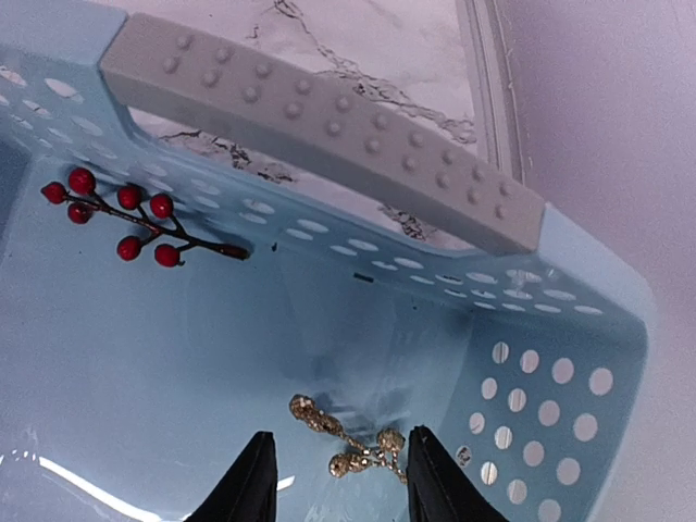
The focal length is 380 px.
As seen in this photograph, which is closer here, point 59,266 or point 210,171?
point 210,171

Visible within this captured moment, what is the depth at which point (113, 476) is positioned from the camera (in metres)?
0.109

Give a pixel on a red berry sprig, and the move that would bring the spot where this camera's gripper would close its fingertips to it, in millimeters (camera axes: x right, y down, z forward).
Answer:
[125,218], offset (-69, -65, 12)

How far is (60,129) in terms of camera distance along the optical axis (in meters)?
0.072

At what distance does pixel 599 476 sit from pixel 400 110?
0.504 feet

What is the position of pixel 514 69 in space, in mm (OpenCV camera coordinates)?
(118, -127, 210)

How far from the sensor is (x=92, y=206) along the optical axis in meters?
0.102

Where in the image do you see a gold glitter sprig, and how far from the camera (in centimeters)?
(348, 440), 13.1 centimeters

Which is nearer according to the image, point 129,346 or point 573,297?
point 573,297

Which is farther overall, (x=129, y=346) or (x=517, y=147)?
(x=517, y=147)

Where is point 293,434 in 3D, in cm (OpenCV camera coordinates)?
(-1.7, 6.6, 13.0)

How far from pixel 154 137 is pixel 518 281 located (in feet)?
0.300

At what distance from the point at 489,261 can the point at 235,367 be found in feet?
0.300

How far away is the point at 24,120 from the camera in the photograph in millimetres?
69

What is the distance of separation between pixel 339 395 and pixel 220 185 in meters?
0.091

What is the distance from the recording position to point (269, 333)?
12.8 centimetres

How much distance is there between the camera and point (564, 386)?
10.2cm

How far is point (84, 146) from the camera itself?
80 mm

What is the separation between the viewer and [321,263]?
0.442 ft
